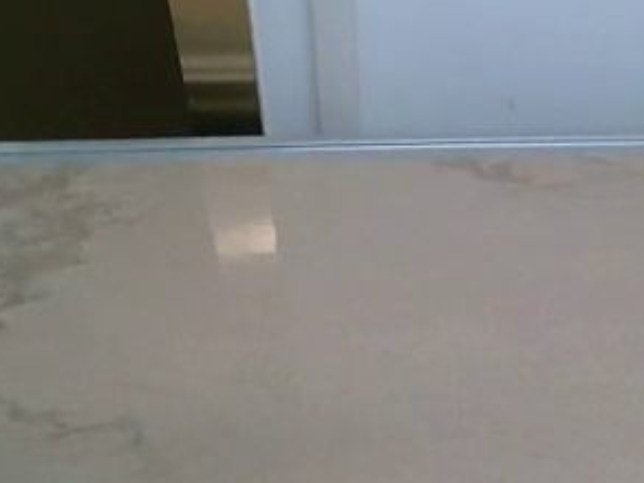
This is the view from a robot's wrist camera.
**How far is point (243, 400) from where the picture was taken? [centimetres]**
Approximately 34.0 centimetres.

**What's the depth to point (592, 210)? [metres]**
Close to 0.431 metres.

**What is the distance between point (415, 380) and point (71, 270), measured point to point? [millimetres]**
Best guess: 176 millimetres.

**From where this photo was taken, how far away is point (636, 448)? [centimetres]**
30.1 centimetres from the camera.

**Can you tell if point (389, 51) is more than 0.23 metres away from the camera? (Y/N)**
Y

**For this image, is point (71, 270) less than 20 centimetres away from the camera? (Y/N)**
N

